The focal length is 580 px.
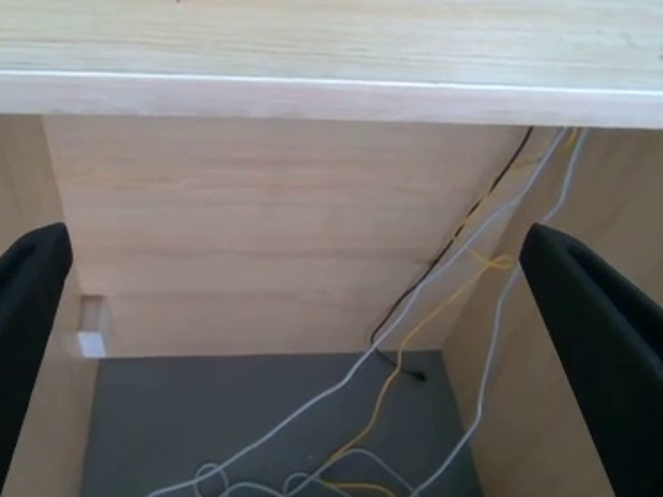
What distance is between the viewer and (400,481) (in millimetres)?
1156

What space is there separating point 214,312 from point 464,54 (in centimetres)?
97.0

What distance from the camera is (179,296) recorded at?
1.085 metres

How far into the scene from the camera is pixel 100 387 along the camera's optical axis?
1.171 metres

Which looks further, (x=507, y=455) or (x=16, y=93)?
(x=507, y=455)

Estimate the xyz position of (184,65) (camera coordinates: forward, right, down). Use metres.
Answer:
(0.196, -0.050, -0.062)

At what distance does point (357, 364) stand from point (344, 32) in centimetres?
111.9

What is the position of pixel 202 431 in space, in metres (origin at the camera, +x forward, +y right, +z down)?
(1.150, -0.259, 0.371)

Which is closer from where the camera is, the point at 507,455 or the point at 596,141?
the point at 596,141

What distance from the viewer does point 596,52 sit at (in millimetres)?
255

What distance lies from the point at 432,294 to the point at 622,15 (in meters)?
0.930

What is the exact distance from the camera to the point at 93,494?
1.039 metres

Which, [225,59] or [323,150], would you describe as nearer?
[225,59]

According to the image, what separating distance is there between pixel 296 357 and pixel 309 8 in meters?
1.098

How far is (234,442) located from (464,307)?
1.779 ft

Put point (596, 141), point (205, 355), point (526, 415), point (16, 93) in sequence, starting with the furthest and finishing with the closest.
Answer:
point (205, 355) → point (526, 415) → point (596, 141) → point (16, 93)

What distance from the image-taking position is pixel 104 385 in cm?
117.5

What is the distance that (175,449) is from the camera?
1.118 metres

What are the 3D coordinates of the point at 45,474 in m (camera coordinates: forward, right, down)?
(0.813, -0.421, 0.336)

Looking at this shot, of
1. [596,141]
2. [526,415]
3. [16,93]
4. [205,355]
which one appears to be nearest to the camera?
[16,93]

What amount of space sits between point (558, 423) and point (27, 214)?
0.836m

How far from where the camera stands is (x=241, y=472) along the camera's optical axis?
111.2 cm

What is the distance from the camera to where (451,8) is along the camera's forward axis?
0.271 metres
